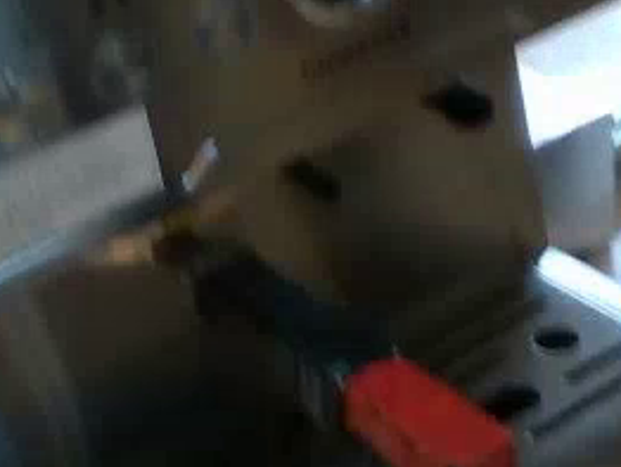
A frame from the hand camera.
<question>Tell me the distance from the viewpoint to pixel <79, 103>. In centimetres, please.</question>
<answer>That's 38 centimetres.</answer>
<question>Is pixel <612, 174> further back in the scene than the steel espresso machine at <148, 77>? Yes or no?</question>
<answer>yes</answer>
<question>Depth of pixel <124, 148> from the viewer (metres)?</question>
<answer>Pixel <124, 148> sits about 0.39 metres away.</answer>
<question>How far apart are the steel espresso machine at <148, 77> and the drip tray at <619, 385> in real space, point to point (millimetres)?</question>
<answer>Just about 273 millimetres.</answer>
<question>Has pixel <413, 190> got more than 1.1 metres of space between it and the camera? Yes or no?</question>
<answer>no</answer>
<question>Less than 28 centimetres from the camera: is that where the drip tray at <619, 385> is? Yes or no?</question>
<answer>no</answer>
